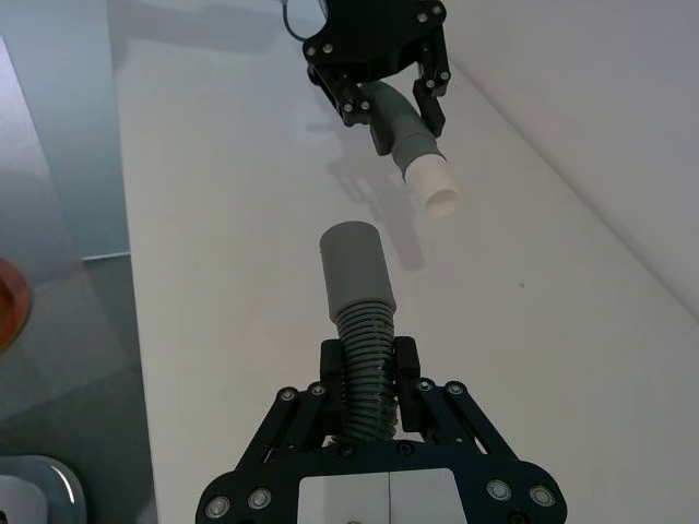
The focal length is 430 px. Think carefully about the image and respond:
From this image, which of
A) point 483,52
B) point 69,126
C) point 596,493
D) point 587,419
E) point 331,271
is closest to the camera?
point 331,271

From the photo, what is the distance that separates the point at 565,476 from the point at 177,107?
0.462 m

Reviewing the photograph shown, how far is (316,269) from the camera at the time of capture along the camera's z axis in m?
0.342

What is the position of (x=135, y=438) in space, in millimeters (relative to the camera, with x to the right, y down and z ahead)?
(-487, 399, 962)

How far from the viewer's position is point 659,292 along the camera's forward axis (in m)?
0.431

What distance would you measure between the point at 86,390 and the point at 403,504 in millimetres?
1142

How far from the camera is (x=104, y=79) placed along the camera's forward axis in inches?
32.50

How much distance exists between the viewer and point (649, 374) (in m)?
0.358

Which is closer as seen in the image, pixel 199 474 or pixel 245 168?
pixel 199 474

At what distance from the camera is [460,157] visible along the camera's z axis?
0.495 meters

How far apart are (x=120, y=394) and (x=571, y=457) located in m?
1.024

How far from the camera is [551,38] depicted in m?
0.497

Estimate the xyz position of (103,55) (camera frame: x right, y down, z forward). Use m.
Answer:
(-0.461, -0.385, 0.789)

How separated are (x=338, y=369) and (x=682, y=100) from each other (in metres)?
0.437

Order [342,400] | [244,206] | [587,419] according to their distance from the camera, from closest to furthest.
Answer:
1. [342,400]
2. [587,419]
3. [244,206]

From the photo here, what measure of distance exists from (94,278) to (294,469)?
50.58 inches

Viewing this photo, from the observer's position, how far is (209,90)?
463 mm

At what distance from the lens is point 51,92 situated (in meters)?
0.829

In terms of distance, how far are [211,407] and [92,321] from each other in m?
1.051

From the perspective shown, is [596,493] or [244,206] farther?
[244,206]

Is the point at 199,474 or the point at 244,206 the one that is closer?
the point at 199,474

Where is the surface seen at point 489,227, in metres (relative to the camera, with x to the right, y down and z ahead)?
(0.139, -0.035, 0.431)

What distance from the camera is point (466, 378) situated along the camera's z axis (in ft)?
1.031
